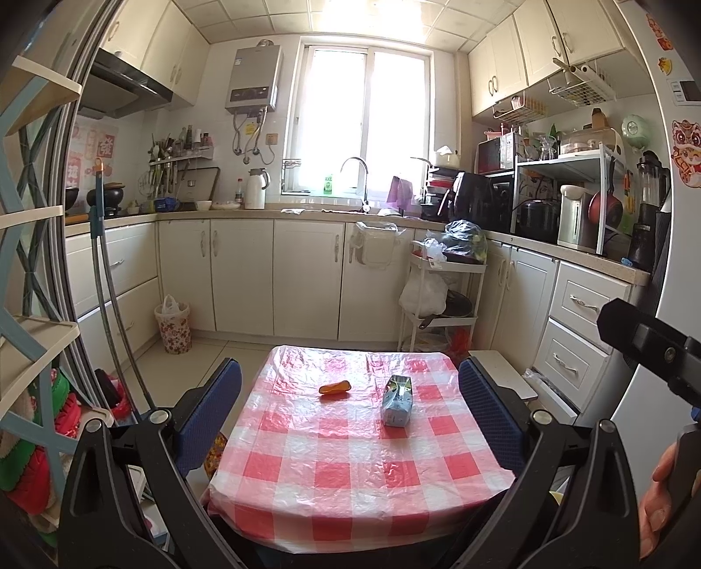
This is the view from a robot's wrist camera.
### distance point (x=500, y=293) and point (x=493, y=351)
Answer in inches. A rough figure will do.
11in

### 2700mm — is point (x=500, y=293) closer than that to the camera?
yep

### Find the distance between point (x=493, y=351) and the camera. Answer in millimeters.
1090mm

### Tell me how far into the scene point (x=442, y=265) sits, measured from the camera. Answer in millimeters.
1148mm

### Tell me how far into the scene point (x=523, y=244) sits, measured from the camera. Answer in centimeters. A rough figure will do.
97cm

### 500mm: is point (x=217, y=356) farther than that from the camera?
yep

